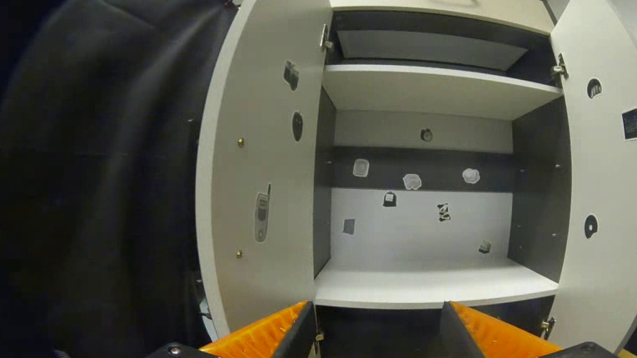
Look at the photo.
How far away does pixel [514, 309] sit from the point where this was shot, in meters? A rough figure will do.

From where the picture was taken, pixel [514, 309] is about 0.43m away.

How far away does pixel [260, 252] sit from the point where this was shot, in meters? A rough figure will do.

From where the picture was taken, pixel [260, 252] is about 0.23m away.

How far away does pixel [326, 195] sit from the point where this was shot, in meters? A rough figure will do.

From where the picture was taken, pixel [326, 195] is about 0.60m away.

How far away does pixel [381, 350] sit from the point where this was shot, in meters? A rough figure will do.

From where the picture was taken, pixel [381, 350] is about 0.45m away.

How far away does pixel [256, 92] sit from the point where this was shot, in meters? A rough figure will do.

From where the picture was taken, pixel [256, 92] is about 0.21m away.

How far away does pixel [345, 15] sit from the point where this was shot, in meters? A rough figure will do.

From where the picture was taken, pixel [345, 15] is about 0.44m away.

